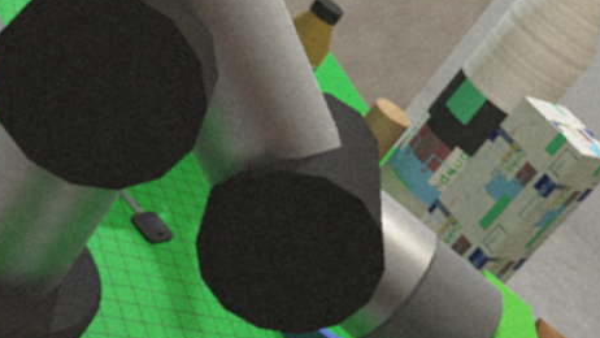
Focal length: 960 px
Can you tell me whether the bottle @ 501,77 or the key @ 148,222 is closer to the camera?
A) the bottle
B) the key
B) the key
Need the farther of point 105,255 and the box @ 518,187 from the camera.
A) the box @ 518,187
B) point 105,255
A) the box @ 518,187
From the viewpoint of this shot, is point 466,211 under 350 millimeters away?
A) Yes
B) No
B) No
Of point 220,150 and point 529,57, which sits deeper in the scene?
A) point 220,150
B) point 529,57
B) point 529,57
